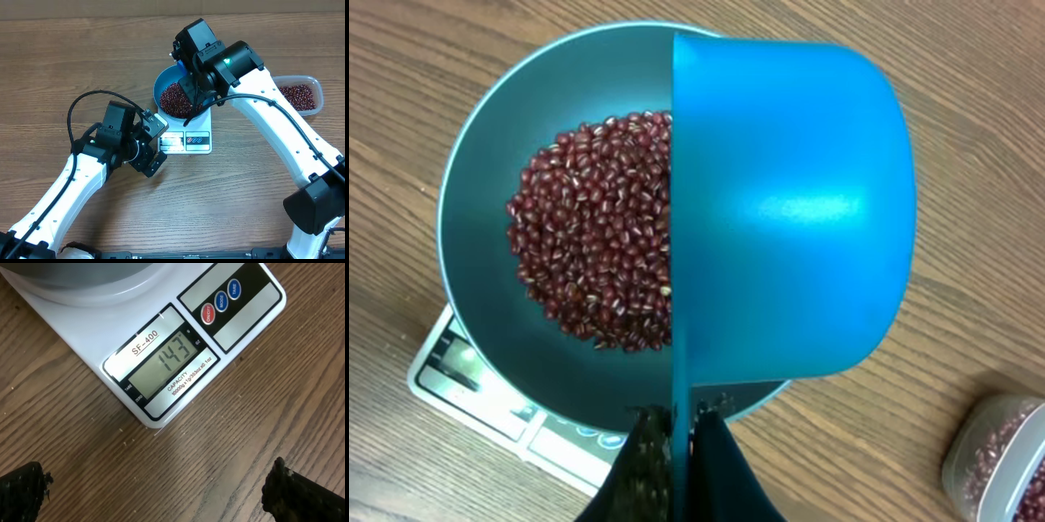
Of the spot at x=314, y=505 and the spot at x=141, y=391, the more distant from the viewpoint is the spot at x=141, y=391.
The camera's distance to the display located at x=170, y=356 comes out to seventeen centimetres.
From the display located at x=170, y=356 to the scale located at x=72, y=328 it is seven centimetres.
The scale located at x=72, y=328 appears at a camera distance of sixteen centimetres.
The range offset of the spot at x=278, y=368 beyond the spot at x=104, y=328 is four centimetres.
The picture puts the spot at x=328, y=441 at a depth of twenty centimetres.
